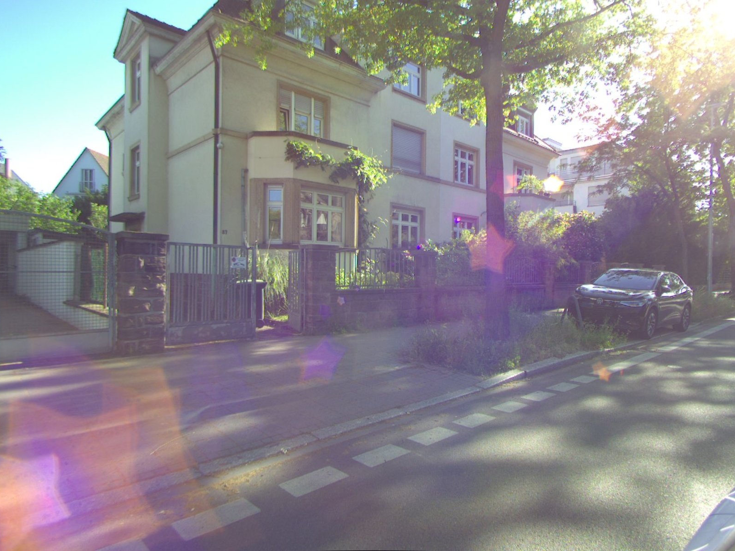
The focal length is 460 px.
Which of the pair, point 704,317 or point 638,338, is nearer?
point 638,338

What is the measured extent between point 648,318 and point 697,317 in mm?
5704

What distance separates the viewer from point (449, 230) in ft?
66.7

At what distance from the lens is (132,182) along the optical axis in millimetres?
17422

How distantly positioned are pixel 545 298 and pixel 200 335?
12.1 metres

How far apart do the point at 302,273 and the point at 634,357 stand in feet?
21.2

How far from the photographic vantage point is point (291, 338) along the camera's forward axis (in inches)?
338

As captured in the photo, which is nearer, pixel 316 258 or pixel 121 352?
pixel 121 352

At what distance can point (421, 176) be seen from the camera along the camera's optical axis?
18.9 meters

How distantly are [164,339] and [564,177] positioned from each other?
40831 millimetres

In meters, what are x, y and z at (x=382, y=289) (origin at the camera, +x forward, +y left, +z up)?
(10.51, -0.36, -0.32)

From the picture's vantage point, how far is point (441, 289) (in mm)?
12000

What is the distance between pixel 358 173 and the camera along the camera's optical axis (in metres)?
14.6

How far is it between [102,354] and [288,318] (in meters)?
4.22

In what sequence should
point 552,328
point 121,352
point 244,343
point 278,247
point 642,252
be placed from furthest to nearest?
point 642,252 → point 278,247 → point 552,328 → point 244,343 → point 121,352

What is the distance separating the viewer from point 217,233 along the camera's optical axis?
13.2m

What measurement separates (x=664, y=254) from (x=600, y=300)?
1854 cm

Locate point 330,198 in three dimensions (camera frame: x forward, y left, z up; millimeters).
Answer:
(14493, 1172, 2371)

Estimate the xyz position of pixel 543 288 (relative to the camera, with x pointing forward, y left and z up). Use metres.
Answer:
(15.72, -6.08, -0.42)

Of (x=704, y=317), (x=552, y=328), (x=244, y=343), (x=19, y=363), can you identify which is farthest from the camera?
(x=704, y=317)

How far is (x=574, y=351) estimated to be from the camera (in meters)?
8.04

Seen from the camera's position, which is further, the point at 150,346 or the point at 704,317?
the point at 704,317

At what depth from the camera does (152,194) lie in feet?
52.4
